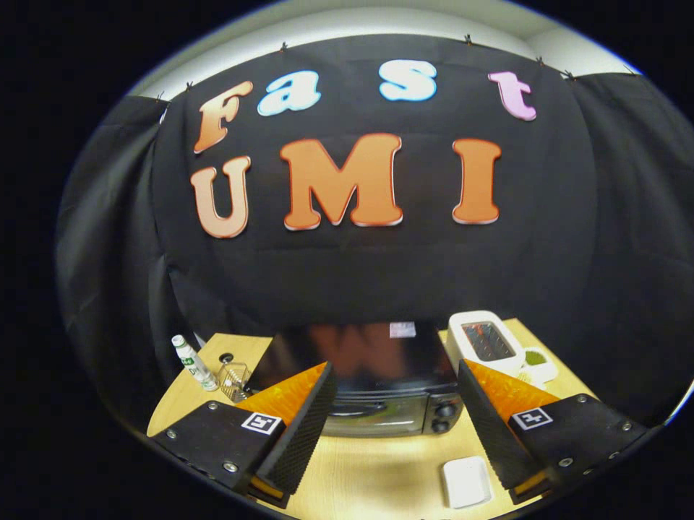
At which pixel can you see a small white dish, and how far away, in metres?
x=538, y=363, 0.37 m

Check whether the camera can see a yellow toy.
No.

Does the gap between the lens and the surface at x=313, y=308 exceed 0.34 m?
Yes.

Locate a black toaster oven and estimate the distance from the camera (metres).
x=365, y=375, 0.28 m

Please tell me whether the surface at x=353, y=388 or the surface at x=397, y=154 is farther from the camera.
The surface at x=397, y=154.

